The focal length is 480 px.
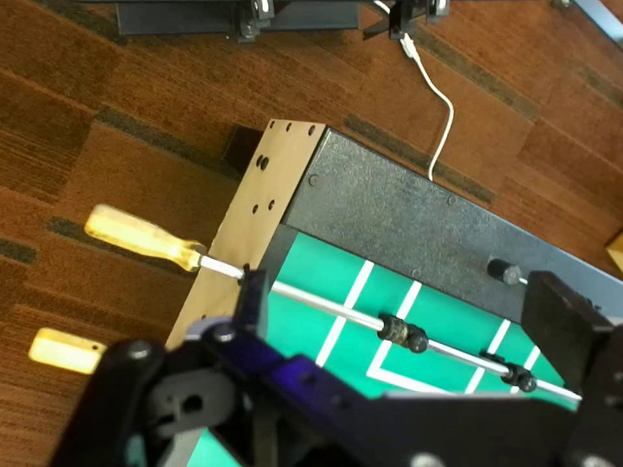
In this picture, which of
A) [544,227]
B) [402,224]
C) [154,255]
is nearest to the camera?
[154,255]

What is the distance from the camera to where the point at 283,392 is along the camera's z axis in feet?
0.287

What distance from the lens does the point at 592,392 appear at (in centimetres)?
9.0

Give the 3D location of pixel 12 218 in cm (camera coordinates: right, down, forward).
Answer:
(-82.7, -4.2, 131.0)

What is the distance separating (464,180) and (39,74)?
1370 mm

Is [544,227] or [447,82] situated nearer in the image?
[447,82]

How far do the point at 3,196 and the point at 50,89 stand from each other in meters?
0.319

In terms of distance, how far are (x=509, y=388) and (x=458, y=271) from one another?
0.386 metres

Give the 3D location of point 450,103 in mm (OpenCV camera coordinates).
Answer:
(471, -441, 1622)

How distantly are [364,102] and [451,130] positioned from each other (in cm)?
35.0

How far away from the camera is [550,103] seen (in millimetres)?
1749

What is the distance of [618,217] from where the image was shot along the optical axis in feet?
6.536

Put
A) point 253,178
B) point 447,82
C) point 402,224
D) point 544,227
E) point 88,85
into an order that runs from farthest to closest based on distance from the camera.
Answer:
point 544,227, point 447,82, point 88,85, point 253,178, point 402,224

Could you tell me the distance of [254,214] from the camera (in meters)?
0.640

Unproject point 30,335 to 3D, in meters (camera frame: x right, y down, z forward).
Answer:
(-0.836, 0.303, 1.409)

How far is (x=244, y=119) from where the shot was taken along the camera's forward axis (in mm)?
1421

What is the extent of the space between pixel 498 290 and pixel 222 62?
1.038 metres

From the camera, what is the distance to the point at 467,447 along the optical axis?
0.272 ft

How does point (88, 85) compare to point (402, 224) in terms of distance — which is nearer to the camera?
point (402, 224)

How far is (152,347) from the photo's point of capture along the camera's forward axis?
0.108 m

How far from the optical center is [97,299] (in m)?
1.440

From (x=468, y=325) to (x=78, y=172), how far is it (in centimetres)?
110.3

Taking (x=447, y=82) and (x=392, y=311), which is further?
(x=447, y=82)
